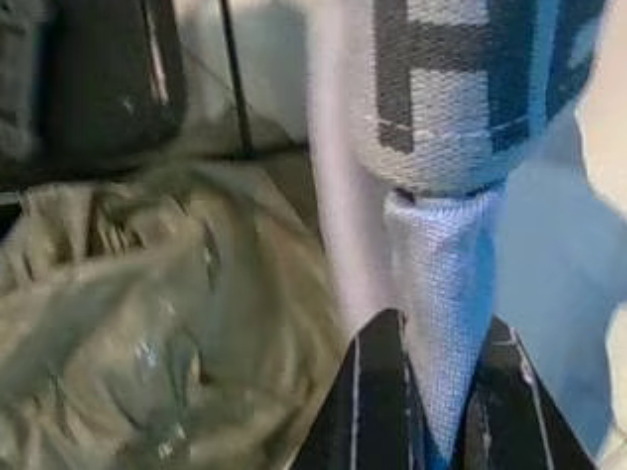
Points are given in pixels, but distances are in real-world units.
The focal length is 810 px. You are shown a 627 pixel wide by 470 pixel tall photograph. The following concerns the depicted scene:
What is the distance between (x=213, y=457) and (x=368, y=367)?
97.6cm

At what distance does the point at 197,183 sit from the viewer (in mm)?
1041

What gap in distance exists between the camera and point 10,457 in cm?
92.4

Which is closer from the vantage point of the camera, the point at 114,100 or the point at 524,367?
the point at 524,367

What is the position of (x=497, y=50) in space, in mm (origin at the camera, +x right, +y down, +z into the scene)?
(17, -17, 73)

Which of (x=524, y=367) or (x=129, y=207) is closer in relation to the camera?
(x=524, y=367)

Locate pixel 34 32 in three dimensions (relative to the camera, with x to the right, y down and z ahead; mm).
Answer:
(-331, -241, 963)

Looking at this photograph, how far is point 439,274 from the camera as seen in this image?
3.15 inches

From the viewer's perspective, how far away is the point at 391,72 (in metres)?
0.076

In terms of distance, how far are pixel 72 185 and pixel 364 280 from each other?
934 millimetres

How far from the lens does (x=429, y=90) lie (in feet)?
0.246

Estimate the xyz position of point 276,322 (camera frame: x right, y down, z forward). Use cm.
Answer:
(-4.9, 11.6, 106.9)

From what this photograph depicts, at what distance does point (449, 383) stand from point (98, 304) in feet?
2.861

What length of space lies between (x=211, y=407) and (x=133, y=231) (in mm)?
236

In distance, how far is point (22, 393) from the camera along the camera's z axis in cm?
93.6

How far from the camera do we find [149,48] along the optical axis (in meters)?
0.906

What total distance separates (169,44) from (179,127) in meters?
0.095

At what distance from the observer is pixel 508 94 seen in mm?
75

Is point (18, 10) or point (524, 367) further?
point (18, 10)

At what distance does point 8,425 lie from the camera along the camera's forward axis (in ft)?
3.048
